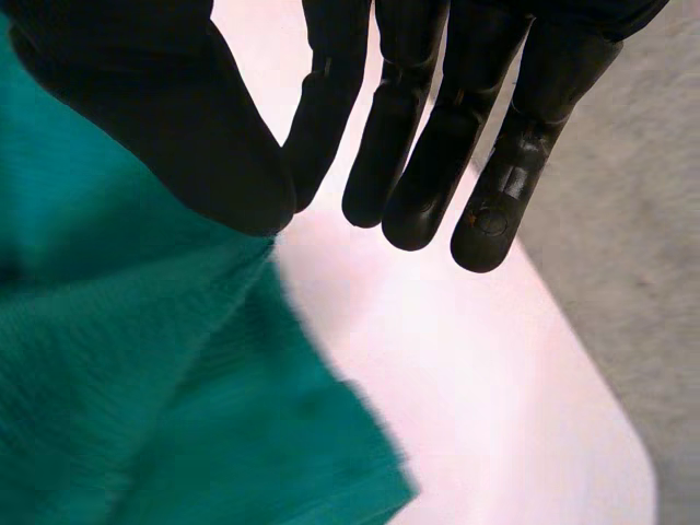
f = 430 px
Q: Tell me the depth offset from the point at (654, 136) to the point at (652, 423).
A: Something like 0.086m.
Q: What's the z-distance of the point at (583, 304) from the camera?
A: Roughly 0.625m from the viewpoint.
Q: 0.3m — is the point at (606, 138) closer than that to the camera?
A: No.
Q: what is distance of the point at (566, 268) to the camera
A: I'd estimate 0.625m.
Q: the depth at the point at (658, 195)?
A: Maybe 0.539m.
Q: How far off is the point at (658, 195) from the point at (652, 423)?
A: About 0.328m.
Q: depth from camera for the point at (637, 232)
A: It's about 0.562m away.
